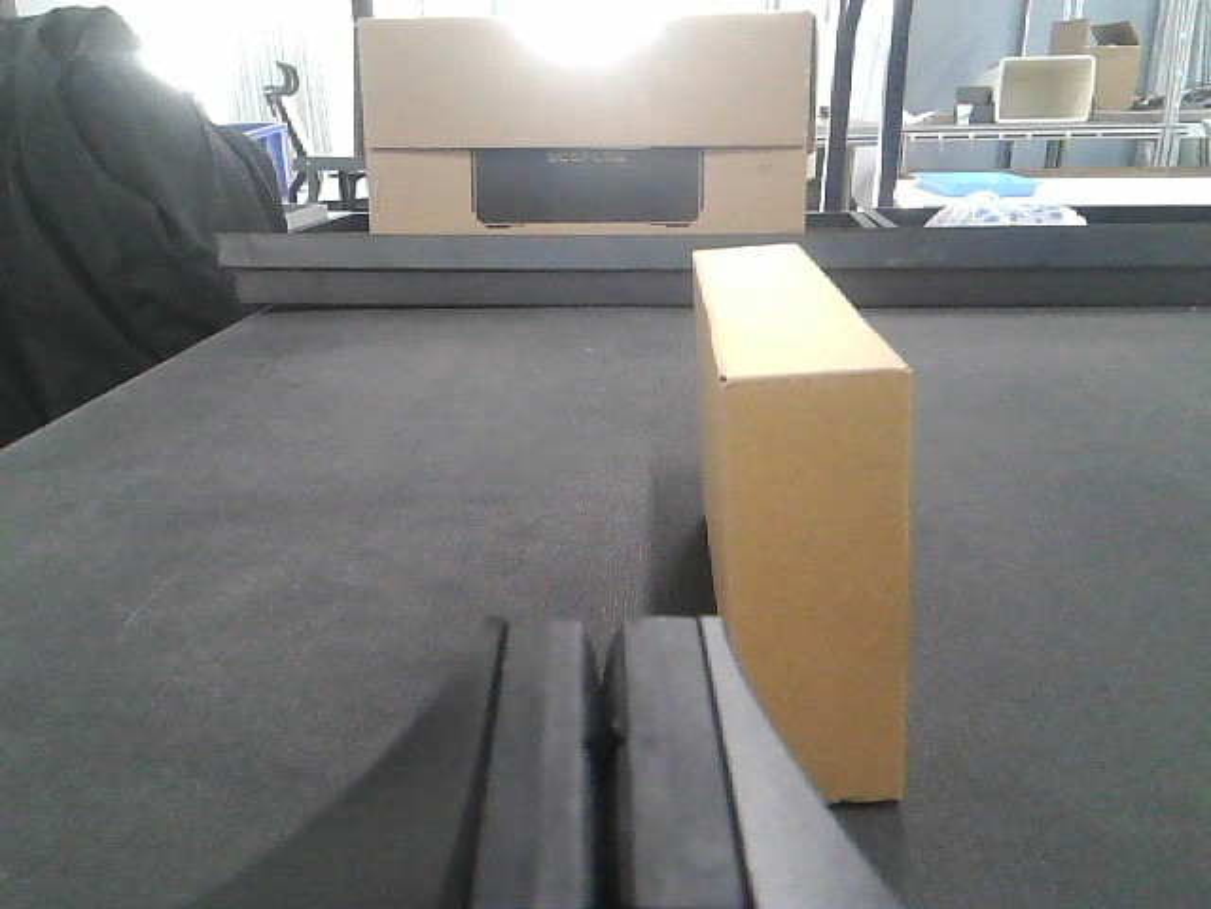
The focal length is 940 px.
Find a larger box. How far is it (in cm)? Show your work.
Pixel: (589, 124)
Edges: (368, 123), (812, 123)
Size in pixels = 812 - 368 = 444 px
True size: about 46.6 cm
Depth = focal length * true size / size in pixels = 940 * 46.6 / 444 = 98.7 cm
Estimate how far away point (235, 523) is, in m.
0.534
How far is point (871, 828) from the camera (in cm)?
30.5
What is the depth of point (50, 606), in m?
0.452
